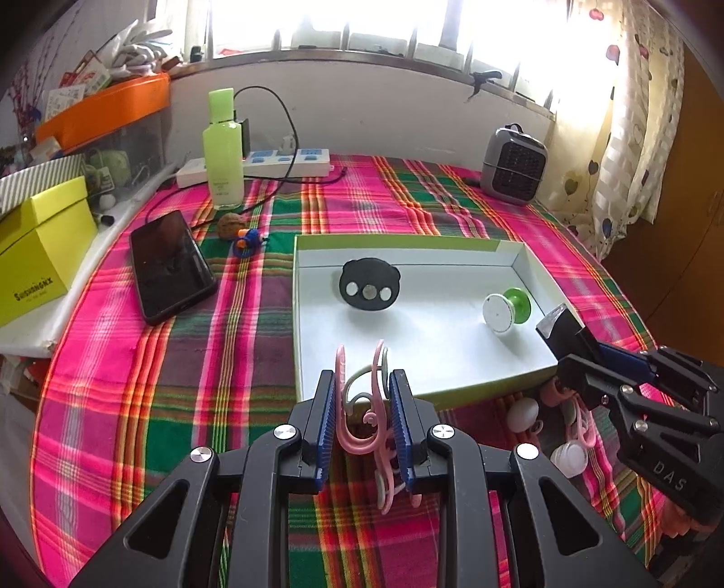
Estimate the camera's range to point (233,225).
=> 24.9 centimeters
Is the gap between the camera and point (596,345) smaller than 7 centimeters? Return a boolean.
=> false
Estimate the camera's range to point (522,170).
=> 38.2 centimeters
How far is point (522,170) to point (327,365)?
=> 45.4 centimeters
So how far is point (596,345) from point (233,225)?
=> 31.4 centimeters
Please tell me the depth of point (397,107) as seen from the camera.
=> 48.5 centimeters
Please tell me the depth of point (486,337) as seen from the camera.
=> 21.6 centimeters
